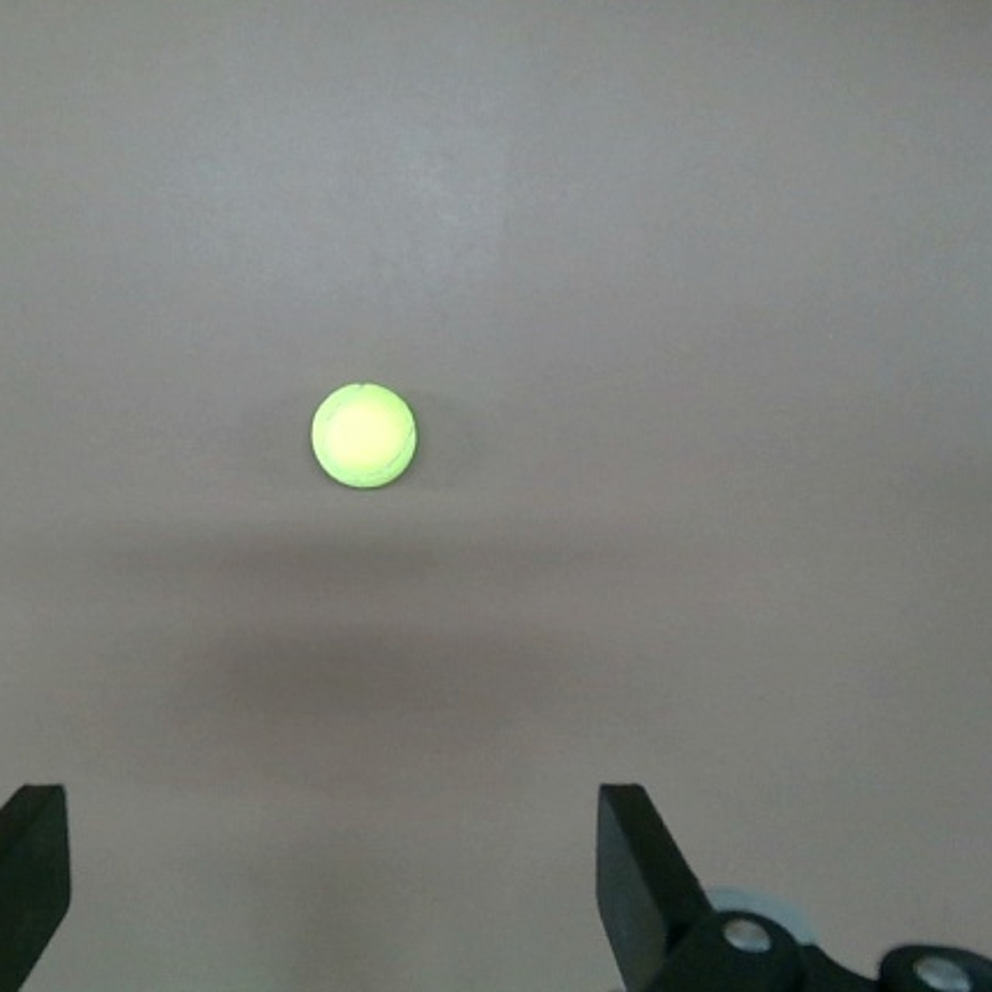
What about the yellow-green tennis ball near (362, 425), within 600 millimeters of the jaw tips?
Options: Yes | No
Yes
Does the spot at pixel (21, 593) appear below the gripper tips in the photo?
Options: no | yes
no
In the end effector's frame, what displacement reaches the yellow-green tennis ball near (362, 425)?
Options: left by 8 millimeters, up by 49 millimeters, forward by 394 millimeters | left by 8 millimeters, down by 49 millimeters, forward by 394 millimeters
left by 8 millimeters, up by 49 millimeters, forward by 394 millimeters
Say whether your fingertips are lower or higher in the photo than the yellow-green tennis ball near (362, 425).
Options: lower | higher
lower
